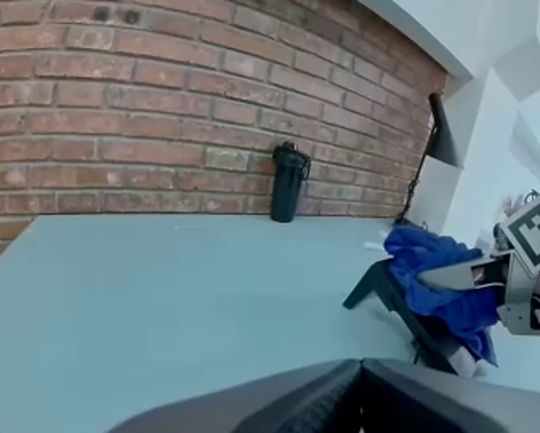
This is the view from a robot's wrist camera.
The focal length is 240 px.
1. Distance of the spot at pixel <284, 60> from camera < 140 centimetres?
yes
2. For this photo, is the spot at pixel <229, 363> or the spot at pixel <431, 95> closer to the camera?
the spot at pixel <229, 363>
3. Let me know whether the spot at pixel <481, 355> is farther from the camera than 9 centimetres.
yes
